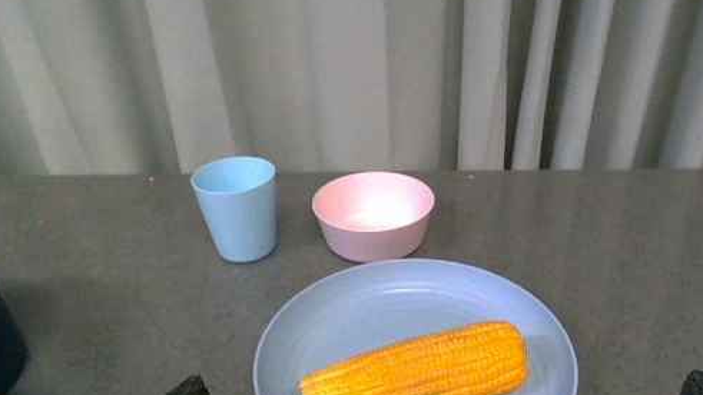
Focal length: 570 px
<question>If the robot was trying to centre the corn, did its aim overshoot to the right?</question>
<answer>no</answer>
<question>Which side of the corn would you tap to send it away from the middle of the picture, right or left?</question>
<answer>left</answer>
